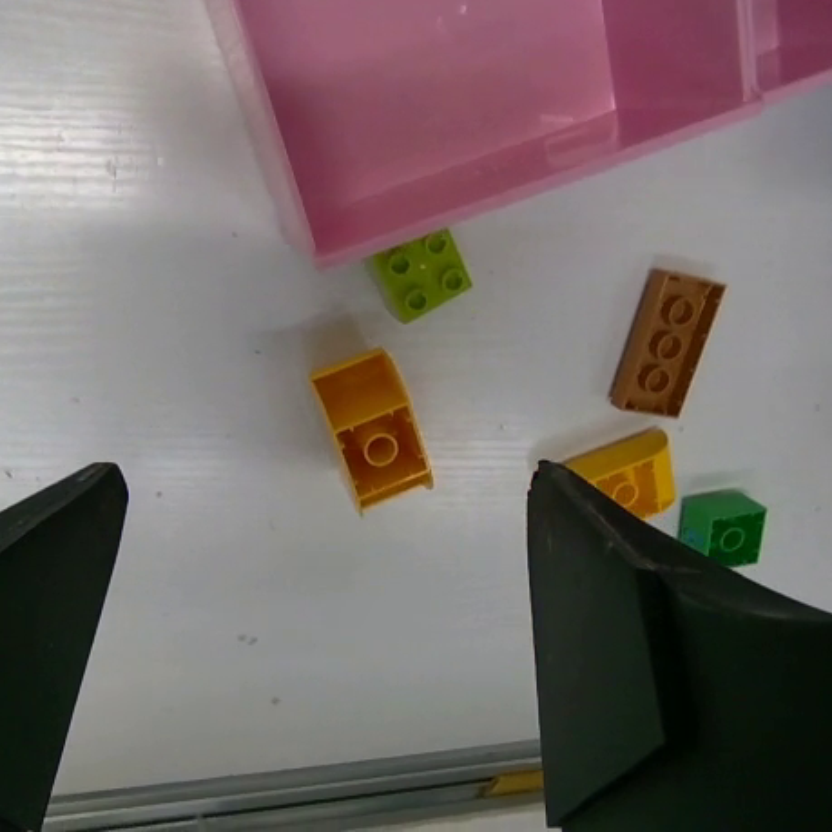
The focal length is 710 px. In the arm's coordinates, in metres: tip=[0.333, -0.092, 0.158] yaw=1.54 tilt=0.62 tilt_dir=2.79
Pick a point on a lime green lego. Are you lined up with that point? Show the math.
Lime green lego: pixel (421, 274)
Spot straight below the gripper: (234, 341)
Gap right in the image: about 0.070 m
Gap up in the image: about 0.027 m
Image right, in the arm's axes = (cos(yaw), sin(yaw)) = (cos(1.54), sin(1.54)) = (0.031, 1.000)
Image up, in the arm's axes = (-sin(yaw), cos(yaw)) = (-1.000, 0.031)
Move = gap right * image right + gap up * image up = 0.070 * (0.031, 1.000) + 0.027 * (-1.000, 0.031) = (-0.025, 0.071) m
Target = tip + move = (0.333, -0.092) + (-0.025, 0.071) = (0.308, -0.021) m
Length of the move = sqrt((-0.025)^2 + 0.071^2) = 0.075 m
Lined up (within 0.02 m)? 0.075 >= 0.02, so no
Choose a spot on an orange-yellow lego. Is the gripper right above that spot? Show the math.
Orange-yellow lego: pixel (365, 401)
Spot straight below the gripper: (234, 341)
Gap right in the image: about 0.046 m
Gap up in the image: about -0.019 m
Image right, in the arm's axes = (cos(yaw), sin(yaw)) = (cos(1.54), sin(1.54)) = (0.031, 1.000)
Image up, in the arm's axes = (-sin(yaw), cos(yaw)) = (-1.000, 0.031)
Move = gap right * image right + gap up * image up = 0.046 * (0.031, 1.000) + (-0.019) * (-1.000, 0.031) = (0.020, 0.045) m
Target = tip + move = (0.333, -0.092) + (0.020, 0.045) = (0.353, -0.047) m
Length of the move = sqrt(0.020^2 + 0.045^2) = 0.049 m
Lined up (within 0.02 m)? 0.049 >= 0.02, so no
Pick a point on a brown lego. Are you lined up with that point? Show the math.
Brown lego: pixel (678, 305)
Spot straight below the gripper: (234, 341)
Gap right in the image: about 0.197 m
Gap up in the image: about 0.010 m
Image right, in the arm's axes = (cos(yaw), sin(yaw)) = (cos(1.54), sin(1.54)) = (0.031, 1.000)
Image up, in the arm's axes = (-sin(yaw), cos(yaw)) = (-1.000, 0.031)
Move = gap right * image right + gap up * image up = 0.197 * (0.031, 1.000) + 0.010 * (-1.000, 0.031) = (-0.004, 0.197) m
Target = tip + move = (0.333, -0.092) + (-0.004, 0.197) = (0.329, 0.105) m
Length of the move = sqrt((-0.004)^2 + 0.197^2) = 0.197 m
Lined up (within 0.02 m)? 0.197 >= 0.02, so no
